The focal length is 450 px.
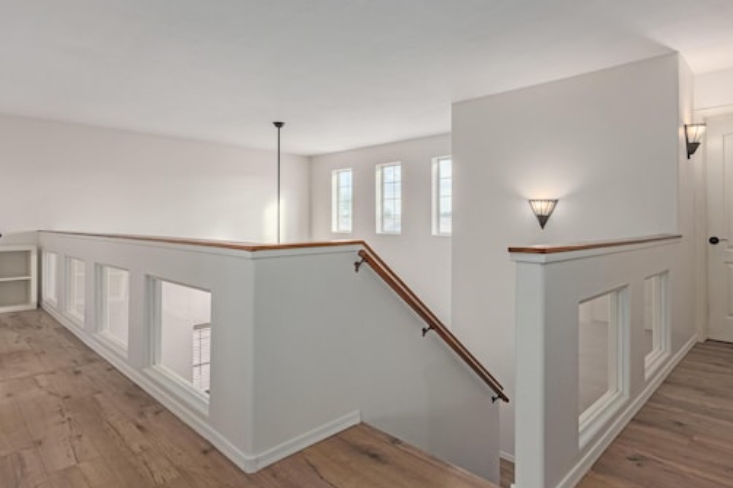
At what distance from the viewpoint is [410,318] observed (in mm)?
2919

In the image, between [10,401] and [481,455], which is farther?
[481,455]

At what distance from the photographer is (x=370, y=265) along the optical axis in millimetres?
2587

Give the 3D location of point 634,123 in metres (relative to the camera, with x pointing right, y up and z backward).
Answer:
(2.25, 1.01, -3.53)

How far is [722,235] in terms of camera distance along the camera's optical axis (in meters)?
3.85

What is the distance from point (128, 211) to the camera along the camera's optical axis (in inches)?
261

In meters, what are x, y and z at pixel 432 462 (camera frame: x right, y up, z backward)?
(0.32, -1.03, -2.16)

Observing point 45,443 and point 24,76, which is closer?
point 45,443

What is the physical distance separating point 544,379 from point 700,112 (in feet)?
11.7

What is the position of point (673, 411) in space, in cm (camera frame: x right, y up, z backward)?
(185, -101, -262)

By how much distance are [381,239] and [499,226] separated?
11.0 feet

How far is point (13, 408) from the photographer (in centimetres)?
283

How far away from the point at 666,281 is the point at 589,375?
3.24 feet

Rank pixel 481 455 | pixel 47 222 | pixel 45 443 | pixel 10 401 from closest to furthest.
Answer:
pixel 45 443, pixel 10 401, pixel 481 455, pixel 47 222

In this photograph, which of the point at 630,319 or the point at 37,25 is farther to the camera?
the point at 37,25

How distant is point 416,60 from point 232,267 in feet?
7.93

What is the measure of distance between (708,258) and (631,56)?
2026 mm

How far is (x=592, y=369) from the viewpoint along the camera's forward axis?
115 inches

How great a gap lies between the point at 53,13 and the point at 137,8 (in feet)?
1.90

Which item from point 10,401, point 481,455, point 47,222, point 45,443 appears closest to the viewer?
point 45,443

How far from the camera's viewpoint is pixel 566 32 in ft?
9.90

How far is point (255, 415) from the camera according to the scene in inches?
84.1

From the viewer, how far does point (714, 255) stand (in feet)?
12.8
